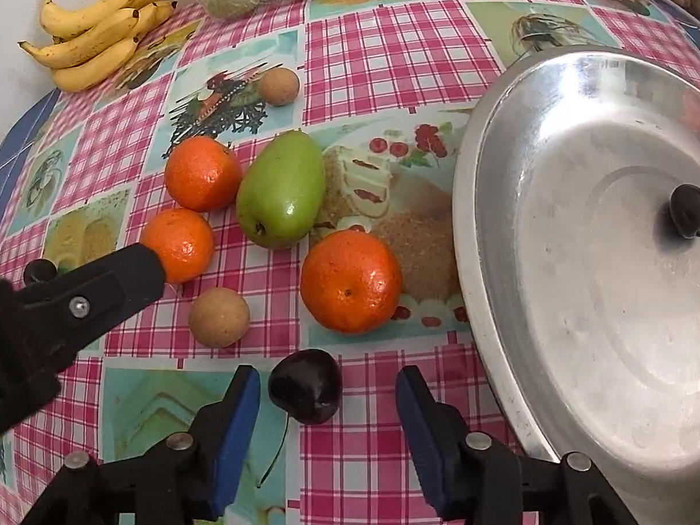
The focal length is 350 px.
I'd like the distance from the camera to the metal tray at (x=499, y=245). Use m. It's roughly 0.119m from the lens.
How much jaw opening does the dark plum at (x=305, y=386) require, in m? Approximately 0.027m.
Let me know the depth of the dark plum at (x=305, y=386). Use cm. Approximately 12.0cm.
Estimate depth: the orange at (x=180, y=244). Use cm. Around 14.9cm.
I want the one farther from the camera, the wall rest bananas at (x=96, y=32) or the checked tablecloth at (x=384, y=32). The wall rest bananas.
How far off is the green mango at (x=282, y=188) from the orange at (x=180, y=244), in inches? Estimated: 2.1in.
